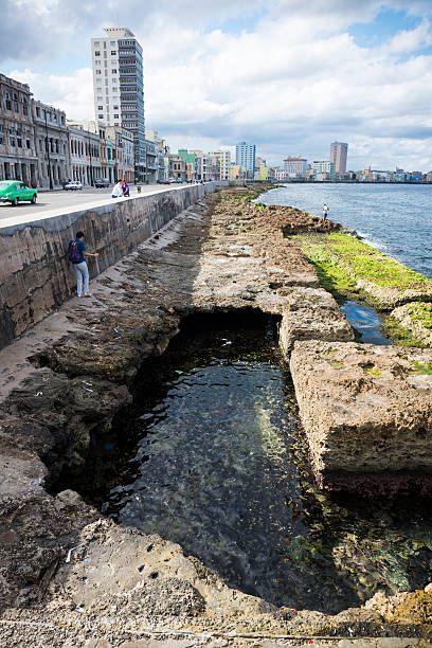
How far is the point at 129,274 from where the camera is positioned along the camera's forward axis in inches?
655

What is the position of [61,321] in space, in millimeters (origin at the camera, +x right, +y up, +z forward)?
(-3695, 63, 10906)

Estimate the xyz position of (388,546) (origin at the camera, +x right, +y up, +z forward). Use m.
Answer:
(2.39, -3.09, 6.31)

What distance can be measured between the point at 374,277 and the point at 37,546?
60.7 feet

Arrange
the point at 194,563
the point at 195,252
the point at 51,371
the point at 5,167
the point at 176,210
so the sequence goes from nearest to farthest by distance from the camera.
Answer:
1. the point at 194,563
2. the point at 51,371
3. the point at 195,252
4. the point at 176,210
5. the point at 5,167

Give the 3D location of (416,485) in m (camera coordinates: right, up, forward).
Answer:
(3.17, -2.55, 7.18)

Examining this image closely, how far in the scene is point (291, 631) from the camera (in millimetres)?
4129

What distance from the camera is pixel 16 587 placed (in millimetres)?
4355

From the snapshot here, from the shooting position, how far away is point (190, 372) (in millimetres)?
11859

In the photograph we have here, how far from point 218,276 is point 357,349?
9.39 metres

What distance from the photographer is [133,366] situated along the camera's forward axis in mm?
10477

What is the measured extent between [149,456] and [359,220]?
62.7 metres

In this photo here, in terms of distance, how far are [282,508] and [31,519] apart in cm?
365

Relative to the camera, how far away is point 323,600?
5500 mm

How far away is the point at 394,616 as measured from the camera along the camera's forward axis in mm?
4535

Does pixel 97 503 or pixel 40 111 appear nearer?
pixel 97 503

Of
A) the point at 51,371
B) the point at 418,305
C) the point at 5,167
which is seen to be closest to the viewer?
the point at 51,371

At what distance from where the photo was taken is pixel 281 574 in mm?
5852

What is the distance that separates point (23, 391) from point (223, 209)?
4750 centimetres

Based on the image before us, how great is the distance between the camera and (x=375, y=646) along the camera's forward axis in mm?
4016

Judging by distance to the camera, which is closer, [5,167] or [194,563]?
[194,563]

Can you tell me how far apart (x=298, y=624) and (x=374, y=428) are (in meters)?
3.41

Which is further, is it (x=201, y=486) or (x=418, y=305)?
(x=418, y=305)
